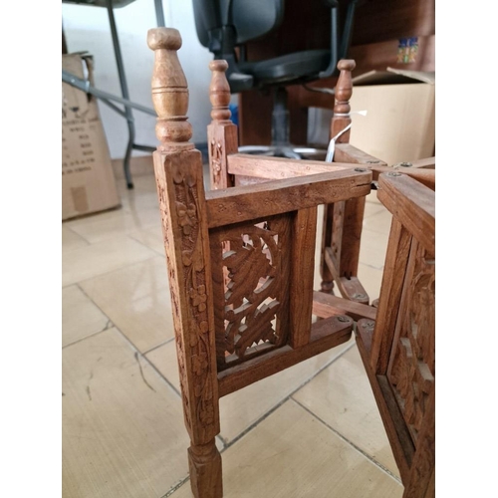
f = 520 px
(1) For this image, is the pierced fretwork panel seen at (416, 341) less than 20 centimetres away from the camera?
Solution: No
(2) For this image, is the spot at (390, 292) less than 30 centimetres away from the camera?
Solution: No
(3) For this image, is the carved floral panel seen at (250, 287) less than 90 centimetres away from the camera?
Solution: Yes
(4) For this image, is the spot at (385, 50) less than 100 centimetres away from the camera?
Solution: No
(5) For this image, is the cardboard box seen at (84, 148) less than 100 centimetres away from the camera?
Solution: No
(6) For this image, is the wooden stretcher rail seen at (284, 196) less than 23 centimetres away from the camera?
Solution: No
